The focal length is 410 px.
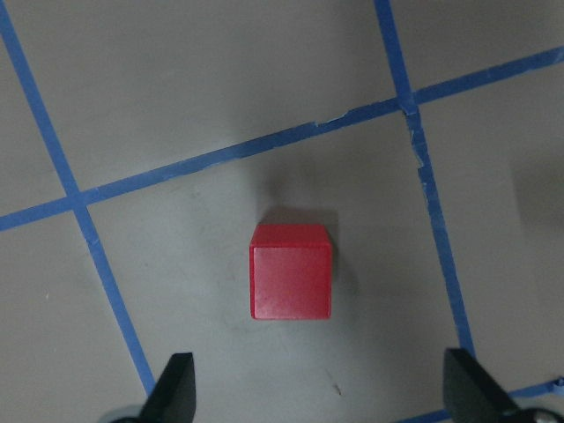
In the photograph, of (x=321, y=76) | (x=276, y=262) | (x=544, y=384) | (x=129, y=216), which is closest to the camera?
(x=276, y=262)

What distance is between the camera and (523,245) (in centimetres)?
28.7

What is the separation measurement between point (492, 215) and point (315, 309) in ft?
0.469

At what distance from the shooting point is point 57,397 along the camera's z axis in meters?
0.316

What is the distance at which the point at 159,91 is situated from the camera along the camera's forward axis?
0.270 meters

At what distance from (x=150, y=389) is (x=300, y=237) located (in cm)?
17.6

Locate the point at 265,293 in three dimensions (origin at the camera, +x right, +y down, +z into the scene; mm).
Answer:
(-11, 48, 242)

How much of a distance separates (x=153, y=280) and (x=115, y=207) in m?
0.059

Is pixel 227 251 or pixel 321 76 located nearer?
pixel 321 76

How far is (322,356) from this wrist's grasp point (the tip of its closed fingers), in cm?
15.5

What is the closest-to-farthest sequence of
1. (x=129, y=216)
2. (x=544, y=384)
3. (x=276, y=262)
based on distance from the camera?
(x=276, y=262) → (x=129, y=216) → (x=544, y=384)

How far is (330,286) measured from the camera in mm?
243

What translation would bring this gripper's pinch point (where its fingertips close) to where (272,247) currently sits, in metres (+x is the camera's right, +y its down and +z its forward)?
(-0.019, -0.038, 0.077)

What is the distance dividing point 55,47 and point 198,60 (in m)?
0.094

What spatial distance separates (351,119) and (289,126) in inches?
1.62

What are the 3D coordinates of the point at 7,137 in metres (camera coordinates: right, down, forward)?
(-0.189, -0.051, 0.277)

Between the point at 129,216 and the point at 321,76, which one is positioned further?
the point at 129,216

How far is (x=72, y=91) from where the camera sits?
27.1 cm

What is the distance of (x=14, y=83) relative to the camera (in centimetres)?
27.0

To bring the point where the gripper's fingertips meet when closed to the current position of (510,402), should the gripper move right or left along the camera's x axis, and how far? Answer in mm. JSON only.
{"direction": "right", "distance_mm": 49}

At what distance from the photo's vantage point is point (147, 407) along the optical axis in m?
0.112

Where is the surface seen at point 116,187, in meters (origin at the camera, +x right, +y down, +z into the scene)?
(-0.116, -0.018, 0.283)

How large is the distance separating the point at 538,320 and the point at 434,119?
16.7 cm

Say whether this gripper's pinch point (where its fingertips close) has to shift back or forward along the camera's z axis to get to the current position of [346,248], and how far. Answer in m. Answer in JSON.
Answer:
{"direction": "forward", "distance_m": 0.130}

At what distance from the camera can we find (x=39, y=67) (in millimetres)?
268

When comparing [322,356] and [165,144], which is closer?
[165,144]

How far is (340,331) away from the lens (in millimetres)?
302
